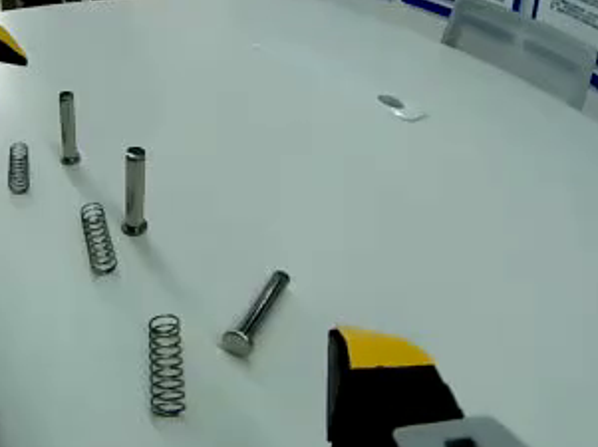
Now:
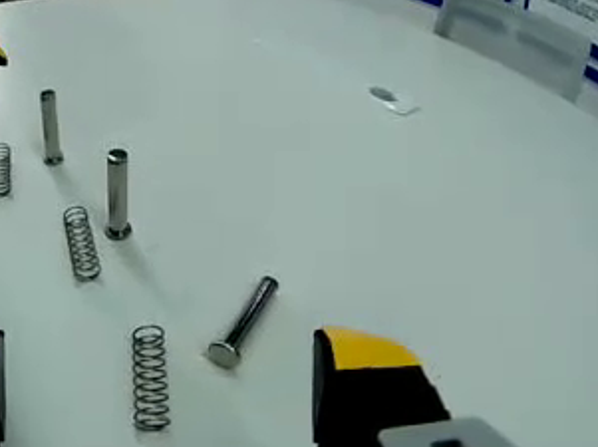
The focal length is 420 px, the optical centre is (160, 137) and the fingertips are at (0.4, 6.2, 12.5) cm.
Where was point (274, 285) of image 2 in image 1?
[285, 279]
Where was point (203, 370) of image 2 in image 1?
[217, 358]
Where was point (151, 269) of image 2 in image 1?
[167, 263]
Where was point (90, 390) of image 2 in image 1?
[106, 377]
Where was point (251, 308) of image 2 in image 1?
[263, 300]
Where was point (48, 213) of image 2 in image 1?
[66, 210]
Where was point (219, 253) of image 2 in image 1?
[232, 248]
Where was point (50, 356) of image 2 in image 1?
[65, 348]
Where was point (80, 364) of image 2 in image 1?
[96, 353]
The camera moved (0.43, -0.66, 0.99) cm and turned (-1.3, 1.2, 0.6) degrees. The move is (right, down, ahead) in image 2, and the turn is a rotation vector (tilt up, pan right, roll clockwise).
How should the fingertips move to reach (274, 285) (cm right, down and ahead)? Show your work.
In image 1: (285, 279)
Lens distortion: large, but it has little effect on this depth
Corrected for the turn = (285, 279) rotated by (1.3, -1.2, -0.6) degrees = (276, 266)
Disparity in y = 266 - 285 = -19 px
Pixels from centre = 266 - 137 = 129 px
Depth = (focal length * move down - pixels from centre * move ahead) / disparity = (420 * (-0.66) - 129 * 0.99) / (-19) = (-277.2 - 127.71) / (-19) = -404.91 / (-19) = 21.3 cm
Right of the camera ≈ 6.2 cm
Down from the camera ≈ 8.1 cm
Offset = (right, down, depth) - fingertips = (6.2, 8.1, 21.3) - (0.4, 6.2, 12.5) = (5.8, 1.9, 8.8) cm
Would the fingertips close on that exact spot? no
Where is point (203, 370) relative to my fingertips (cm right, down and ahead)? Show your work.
In image 1: (217, 358)
Lens distortion: too large to triangulate
Depth ≈ 17.7 cm
Right of the camera ≈ 2.0 cm
Down from the camera ≈ 11.1 cm
Offset = (right, down, depth) - fingertips = (2.0, 11.1, 17.7) - (0.4, 6.2, 12.5) = (1.6, 4.9, 5.2) cm
Would the fingertips close on that exact spot? no
